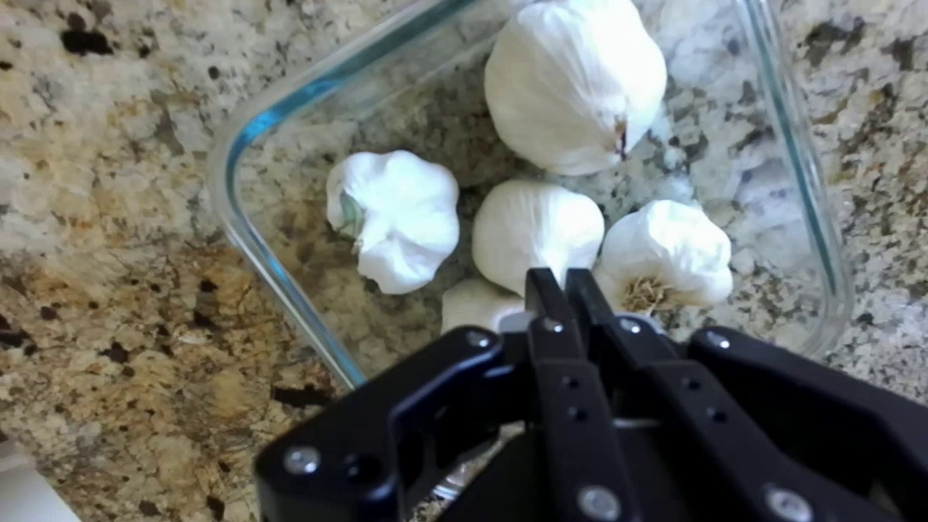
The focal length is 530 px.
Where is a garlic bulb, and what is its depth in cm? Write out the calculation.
Location: (539, 227)
Opposite edges: (475, 216), (593, 261)
Size in the image = √((593 - 475)² + (261 - 216)²) = 126 px
True size ≈ 4.7 cm
Depth = focal length × true size / size in the image = 530 × 4.7 / 126 = 19.8 cm
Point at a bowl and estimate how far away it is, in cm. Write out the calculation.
Location: (388, 96)
Opposite edges: (213, 204), (818, 166)
Size in the image = √((818 - 213)² + (204 - 166)²) = 606 px
True size ≈ 25.1 cm
Depth = focal length × true size / size in the image = 530 × 25.1 / 606 = 22.0 cm
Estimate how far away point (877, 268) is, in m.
0.238
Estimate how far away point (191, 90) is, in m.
0.203
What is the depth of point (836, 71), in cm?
20.5
